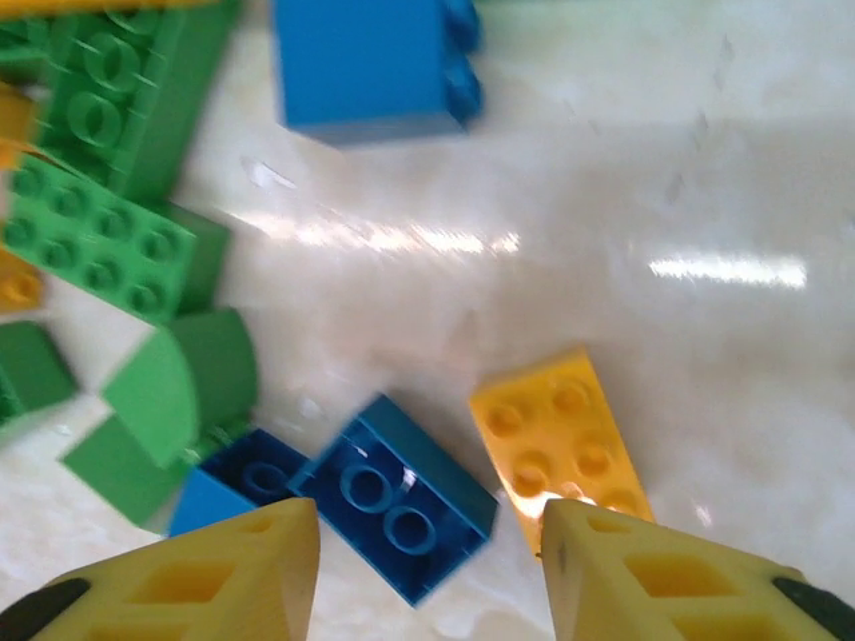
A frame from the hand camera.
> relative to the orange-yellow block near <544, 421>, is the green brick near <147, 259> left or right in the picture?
left
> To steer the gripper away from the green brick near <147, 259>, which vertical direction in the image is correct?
down
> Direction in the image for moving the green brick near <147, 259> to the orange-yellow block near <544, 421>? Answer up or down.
down
